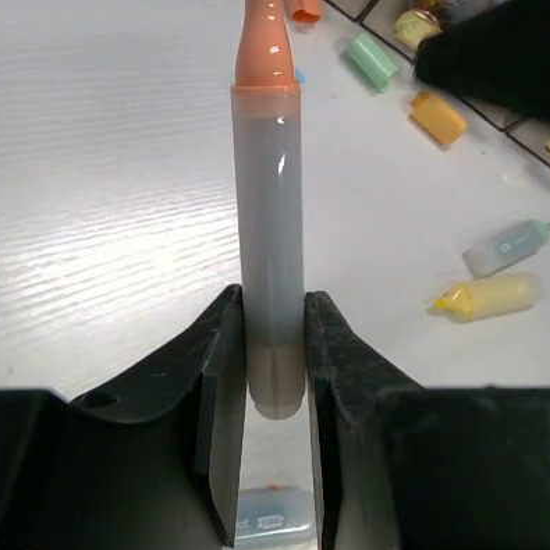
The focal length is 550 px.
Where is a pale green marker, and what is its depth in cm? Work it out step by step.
Position in the image: (508, 247)
Opposite edges: (502, 229), (518, 262)
Apparent size = sqrt((518 - 502)^2 + (262 - 229)^2) = 37 px
Real size: about 2.8 cm
Depth = focal length * real size / apparent size = 550 * 2.8 / 37 = 41.6 cm
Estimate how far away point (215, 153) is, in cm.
32.3
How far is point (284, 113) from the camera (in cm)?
10.5
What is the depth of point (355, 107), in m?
0.394
